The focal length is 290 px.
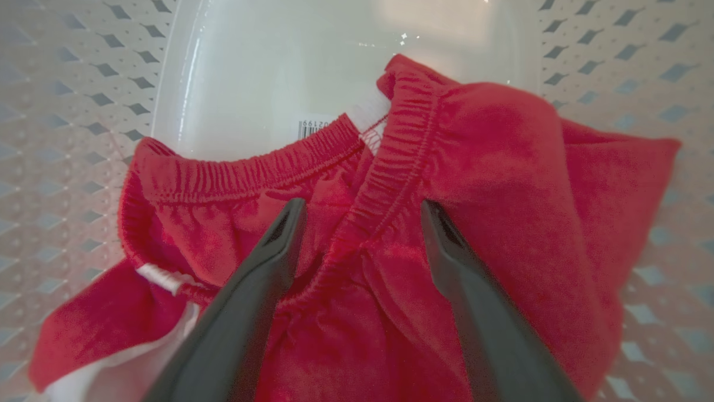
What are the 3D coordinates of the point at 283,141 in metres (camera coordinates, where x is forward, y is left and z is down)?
(0.156, 0.040, -0.032)

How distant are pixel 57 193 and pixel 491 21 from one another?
208 mm

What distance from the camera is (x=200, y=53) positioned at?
0.142 metres

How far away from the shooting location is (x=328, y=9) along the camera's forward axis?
153 millimetres

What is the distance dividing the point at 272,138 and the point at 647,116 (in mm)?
162

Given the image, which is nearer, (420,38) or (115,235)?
(115,235)

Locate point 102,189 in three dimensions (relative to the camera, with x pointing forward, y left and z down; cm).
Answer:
(11.0, 10.0, -0.5)

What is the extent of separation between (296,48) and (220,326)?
0.144 meters

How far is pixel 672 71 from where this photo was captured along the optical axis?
0.092 metres

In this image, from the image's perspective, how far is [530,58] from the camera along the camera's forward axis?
0.150 meters

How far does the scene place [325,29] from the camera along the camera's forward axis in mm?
154

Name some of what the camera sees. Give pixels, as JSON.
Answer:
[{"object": "paper label", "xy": [313, 126]}, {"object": "clothing", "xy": [496, 167]}]

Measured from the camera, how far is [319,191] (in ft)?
0.376

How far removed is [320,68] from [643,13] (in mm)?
138

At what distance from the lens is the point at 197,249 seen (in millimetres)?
109

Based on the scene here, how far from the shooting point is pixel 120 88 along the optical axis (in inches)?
4.36

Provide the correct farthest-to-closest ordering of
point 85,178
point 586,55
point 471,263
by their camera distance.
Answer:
point 586,55, point 85,178, point 471,263

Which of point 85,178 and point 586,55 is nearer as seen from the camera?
point 85,178
